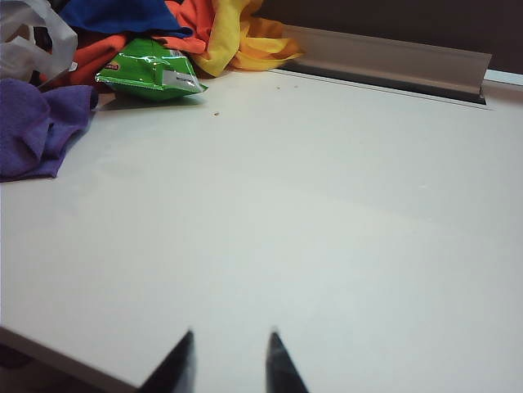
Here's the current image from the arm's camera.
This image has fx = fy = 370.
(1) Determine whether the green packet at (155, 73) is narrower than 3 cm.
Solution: no
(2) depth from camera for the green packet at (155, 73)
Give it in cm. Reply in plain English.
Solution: The distance from the camera to the green packet at (155, 73) is 48.2 cm.
